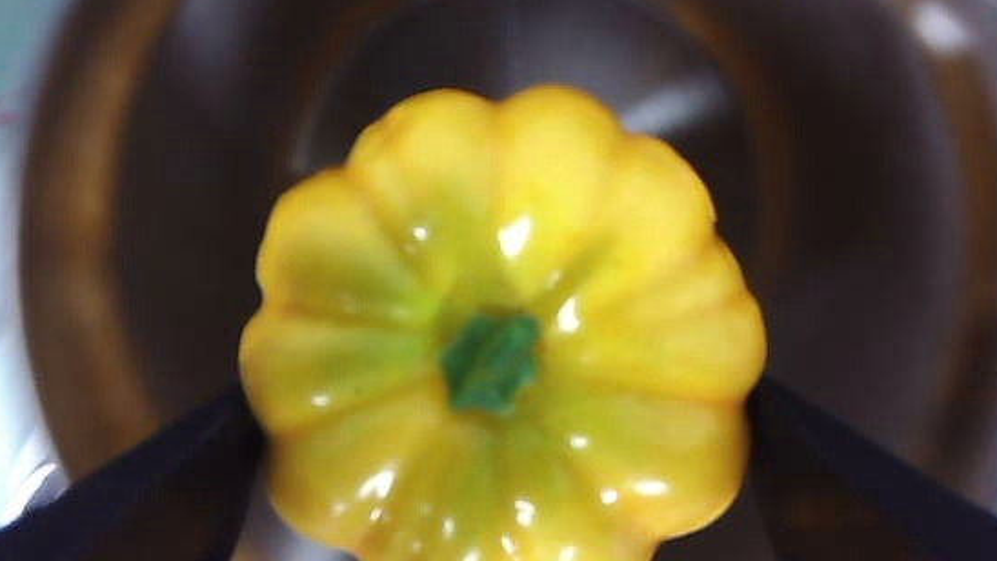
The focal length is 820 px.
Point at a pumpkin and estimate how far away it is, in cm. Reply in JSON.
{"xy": [506, 350], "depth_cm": 9.6}
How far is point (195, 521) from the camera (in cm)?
10.0
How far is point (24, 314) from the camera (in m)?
0.127
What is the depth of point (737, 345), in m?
0.101
